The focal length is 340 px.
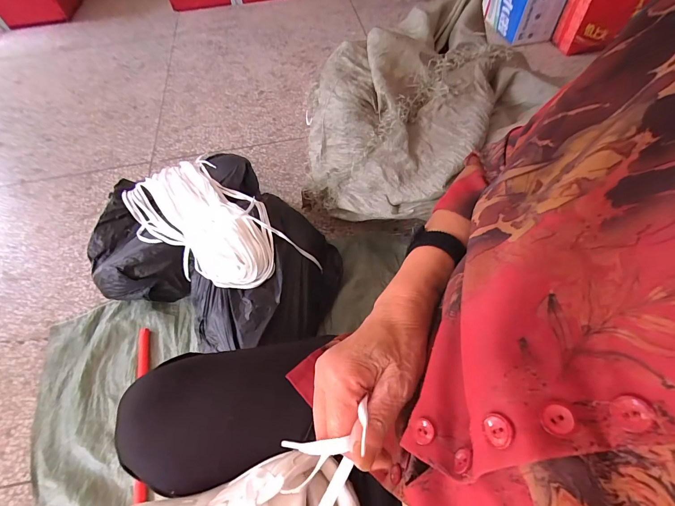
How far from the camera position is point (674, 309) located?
0.412 ft

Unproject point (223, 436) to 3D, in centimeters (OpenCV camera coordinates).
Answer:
(-10.8, 17.3, 32.1)

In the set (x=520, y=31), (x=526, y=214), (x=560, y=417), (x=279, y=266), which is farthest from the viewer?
(x=520, y=31)

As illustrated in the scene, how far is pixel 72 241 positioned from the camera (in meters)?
1.069

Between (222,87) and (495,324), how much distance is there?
168.3 centimetres

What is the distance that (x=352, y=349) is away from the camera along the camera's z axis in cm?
24.4

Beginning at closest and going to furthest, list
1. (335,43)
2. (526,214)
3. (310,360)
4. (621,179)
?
(621,179) < (526,214) < (310,360) < (335,43)

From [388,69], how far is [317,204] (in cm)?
38.3

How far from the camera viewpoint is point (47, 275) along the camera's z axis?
1004 mm

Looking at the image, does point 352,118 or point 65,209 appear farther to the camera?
point 65,209

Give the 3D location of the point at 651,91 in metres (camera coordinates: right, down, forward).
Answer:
(0.147, -0.076, 0.160)

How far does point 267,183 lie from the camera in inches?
46.48

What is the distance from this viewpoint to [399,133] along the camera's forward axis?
77.4 centimetres

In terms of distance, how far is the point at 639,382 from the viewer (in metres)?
0.130

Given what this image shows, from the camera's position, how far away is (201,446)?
1.038 ft

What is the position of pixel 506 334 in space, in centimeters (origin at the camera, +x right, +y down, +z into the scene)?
(7.6, 3.7, 15.3)

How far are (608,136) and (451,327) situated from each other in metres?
0.126

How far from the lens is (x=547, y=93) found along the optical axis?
2.777 ft

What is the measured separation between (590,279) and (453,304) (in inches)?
2.97

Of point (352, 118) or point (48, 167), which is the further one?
point (48, 167)

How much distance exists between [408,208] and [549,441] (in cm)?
70.0

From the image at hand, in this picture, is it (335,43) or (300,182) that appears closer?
(300,182)

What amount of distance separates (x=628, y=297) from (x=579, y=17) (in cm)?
175.8
